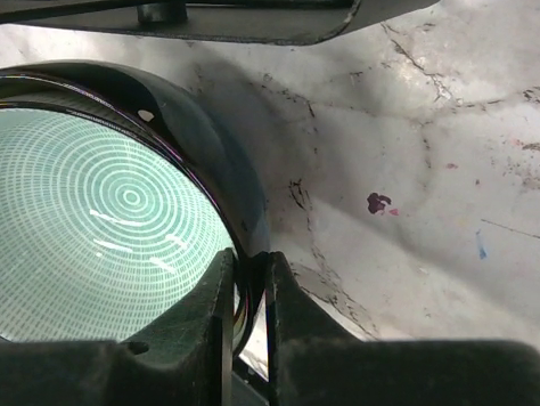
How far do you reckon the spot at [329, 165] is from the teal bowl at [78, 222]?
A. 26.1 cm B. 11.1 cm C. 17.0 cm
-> B
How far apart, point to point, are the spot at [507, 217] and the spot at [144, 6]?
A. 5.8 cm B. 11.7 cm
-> B
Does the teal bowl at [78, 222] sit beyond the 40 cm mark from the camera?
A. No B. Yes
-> A
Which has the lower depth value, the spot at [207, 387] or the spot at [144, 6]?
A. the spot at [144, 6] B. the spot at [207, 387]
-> B
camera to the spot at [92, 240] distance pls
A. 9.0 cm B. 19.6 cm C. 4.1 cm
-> B
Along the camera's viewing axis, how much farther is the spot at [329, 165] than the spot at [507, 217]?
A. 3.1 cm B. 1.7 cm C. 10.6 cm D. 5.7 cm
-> A
